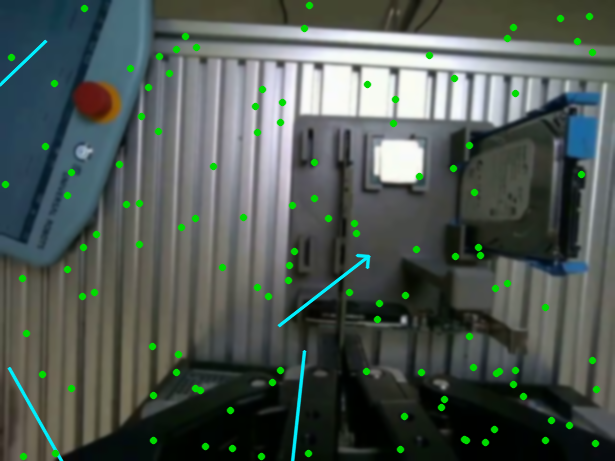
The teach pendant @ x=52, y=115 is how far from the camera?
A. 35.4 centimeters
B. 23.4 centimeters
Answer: A.
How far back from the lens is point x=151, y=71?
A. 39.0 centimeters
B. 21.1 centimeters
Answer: A.
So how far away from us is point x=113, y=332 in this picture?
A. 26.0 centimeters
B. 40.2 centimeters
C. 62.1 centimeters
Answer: B.
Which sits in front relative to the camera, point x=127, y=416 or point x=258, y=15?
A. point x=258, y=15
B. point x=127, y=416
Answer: B.
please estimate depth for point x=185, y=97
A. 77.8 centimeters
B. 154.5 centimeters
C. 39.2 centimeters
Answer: C.
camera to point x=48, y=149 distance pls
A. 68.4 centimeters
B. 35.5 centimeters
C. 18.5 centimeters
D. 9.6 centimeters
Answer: B.
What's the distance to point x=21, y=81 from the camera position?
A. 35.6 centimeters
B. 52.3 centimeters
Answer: A.
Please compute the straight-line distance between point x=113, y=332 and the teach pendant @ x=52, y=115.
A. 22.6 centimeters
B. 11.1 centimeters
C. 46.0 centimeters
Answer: A.
